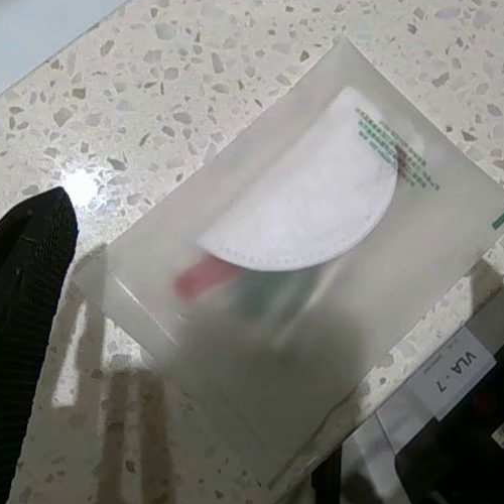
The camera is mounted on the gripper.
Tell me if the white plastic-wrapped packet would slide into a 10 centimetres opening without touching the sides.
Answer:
yes
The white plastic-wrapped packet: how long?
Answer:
around 9.8 centimetres
